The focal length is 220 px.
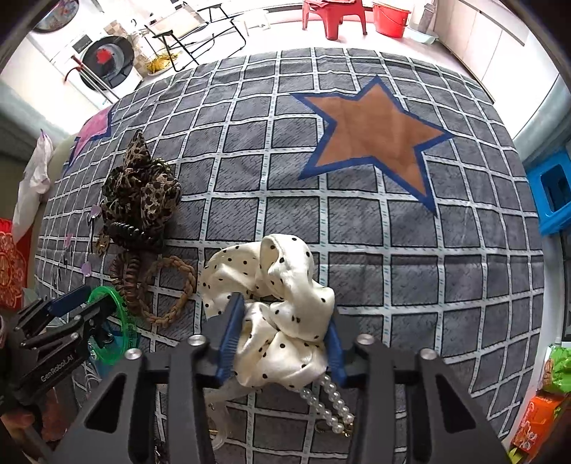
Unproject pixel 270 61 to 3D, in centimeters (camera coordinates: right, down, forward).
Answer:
(-1.1, -22.7, 20.4)

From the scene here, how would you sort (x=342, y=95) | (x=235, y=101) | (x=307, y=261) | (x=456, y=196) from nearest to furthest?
(x=307, y=261) → (x=456, y=196) → (x=342, y=95) → (x=235, y=101)

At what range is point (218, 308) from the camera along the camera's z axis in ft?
0.396

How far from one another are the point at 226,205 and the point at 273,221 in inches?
1.53

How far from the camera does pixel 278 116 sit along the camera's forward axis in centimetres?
17.5

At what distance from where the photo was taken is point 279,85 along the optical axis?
0.620 ft

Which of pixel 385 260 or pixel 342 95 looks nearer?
pixel 385 260

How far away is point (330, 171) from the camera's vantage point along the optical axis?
15.2 cm

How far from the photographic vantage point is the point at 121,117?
245mm

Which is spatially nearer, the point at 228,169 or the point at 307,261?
the point at 307,261

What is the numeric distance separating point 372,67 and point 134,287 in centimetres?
33.4

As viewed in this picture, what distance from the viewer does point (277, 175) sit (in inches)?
6.24

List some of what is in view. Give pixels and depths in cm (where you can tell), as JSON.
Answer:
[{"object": "cream dotted scrunchie", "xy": [278, 303], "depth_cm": 9.4}, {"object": "checked bed cover", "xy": [357, 228], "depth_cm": 13.9}, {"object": "pearl string", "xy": [337, 402]}]

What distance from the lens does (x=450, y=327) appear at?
4.36 inches

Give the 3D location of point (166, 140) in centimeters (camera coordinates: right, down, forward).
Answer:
(-12.4, -11.3, 19.7)

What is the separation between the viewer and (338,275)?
13.4 centimetres

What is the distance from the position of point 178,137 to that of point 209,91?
0.077m

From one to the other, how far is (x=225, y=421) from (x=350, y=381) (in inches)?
4.48
